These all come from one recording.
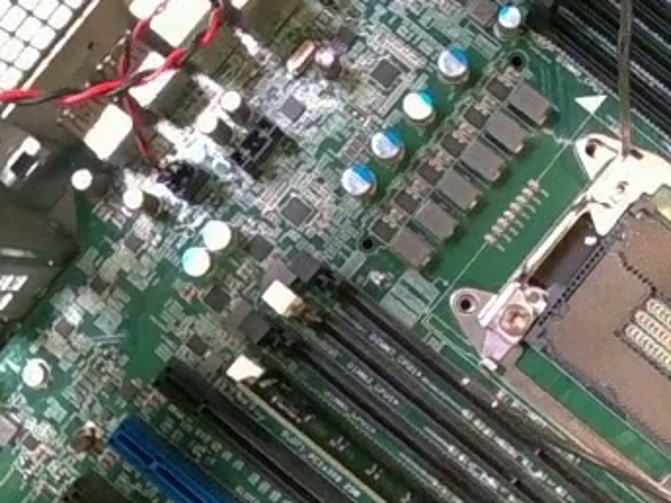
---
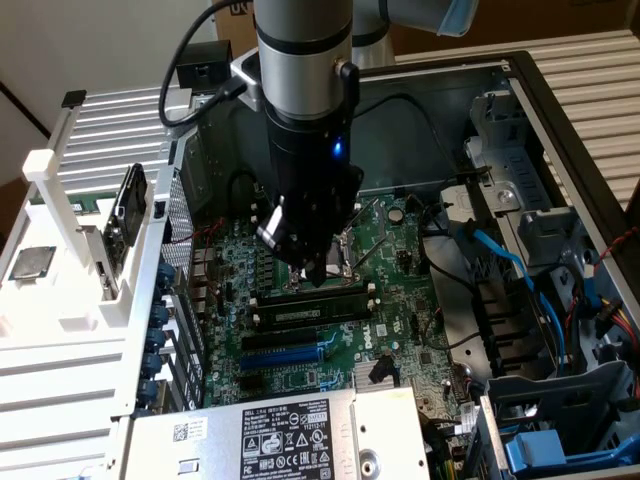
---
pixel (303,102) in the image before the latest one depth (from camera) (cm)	22.3
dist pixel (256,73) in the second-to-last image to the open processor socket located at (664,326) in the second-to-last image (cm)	13.6
